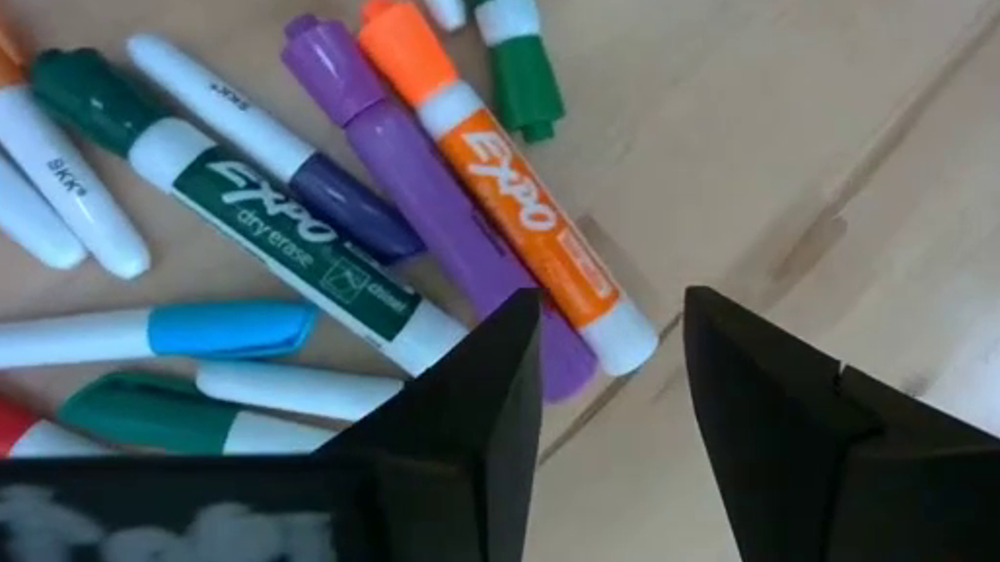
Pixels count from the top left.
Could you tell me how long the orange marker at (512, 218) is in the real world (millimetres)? 122
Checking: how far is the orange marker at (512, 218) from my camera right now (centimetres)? 16.8
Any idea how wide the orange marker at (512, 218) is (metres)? 0.017
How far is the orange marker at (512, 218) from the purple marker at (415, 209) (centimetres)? 2.5
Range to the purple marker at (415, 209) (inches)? 6.4
